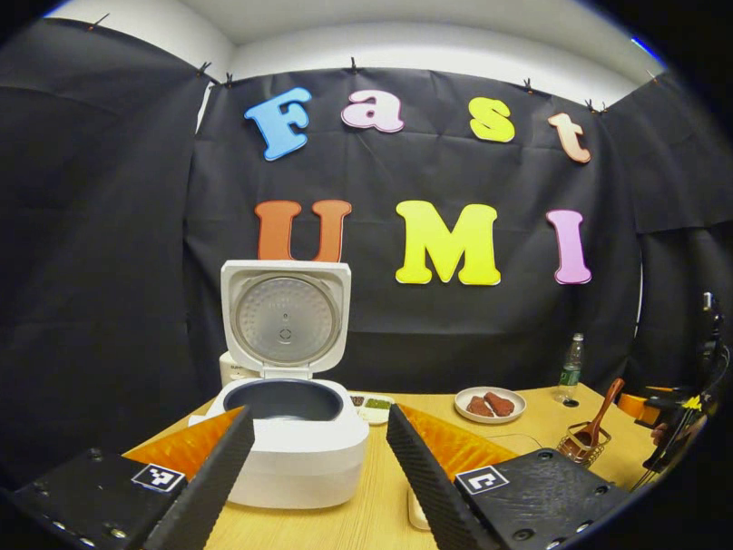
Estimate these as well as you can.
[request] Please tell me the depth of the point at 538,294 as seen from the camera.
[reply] It's 88.4 centimetres away.
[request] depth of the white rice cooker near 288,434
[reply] I'd say 27.5 centimetres.
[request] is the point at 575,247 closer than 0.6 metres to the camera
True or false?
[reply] false
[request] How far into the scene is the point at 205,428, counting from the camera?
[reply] Roughly 10.0 centimetres from the viewpoint.
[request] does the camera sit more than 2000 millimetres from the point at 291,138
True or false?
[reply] false
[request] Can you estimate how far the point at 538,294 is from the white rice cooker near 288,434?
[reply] About 92.9 centimetres, straight-line.
